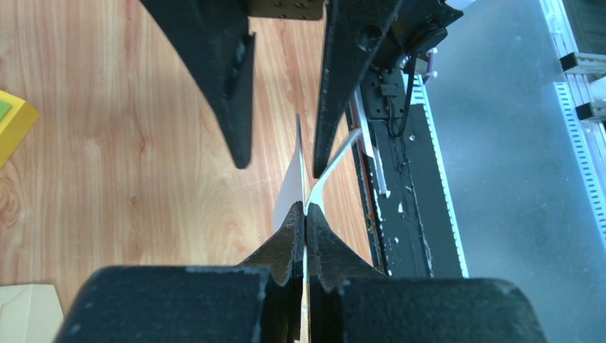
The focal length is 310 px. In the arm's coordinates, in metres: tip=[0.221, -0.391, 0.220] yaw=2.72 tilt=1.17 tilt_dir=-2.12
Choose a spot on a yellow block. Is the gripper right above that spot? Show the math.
Yellow block: pixel (19, 118)
Going straight down, the gripper lands at: (248, 235)
Gap right in the image: about -0.212 m
Gap up in the image: about 0.094 m
Image right, in the arm's axes = (cos(yaw), sin(yaw)) = (cos(2.72), sin(2.72)) = (-0.912, 0.409)
Image up, in the arm's axes = (-sin(yaw), cos(yaw)) = (-0.409, -0.912)
Move = gap right * image right + gap up * image up = -0.212 * (-0.912, 0.409) + 0.094 * (-0.409, -0.912) = (0.155, -0.172) m
New position = tip + move = (0.221, -0.391) + (0.155, -0.172) = (0.376, -0.563) m
Length of the move = sqrt(0.155^2 + (-0.172)^2) = 0.232 m
Lined up (within 0.02 m)? 0.232 >= 0.02, so no
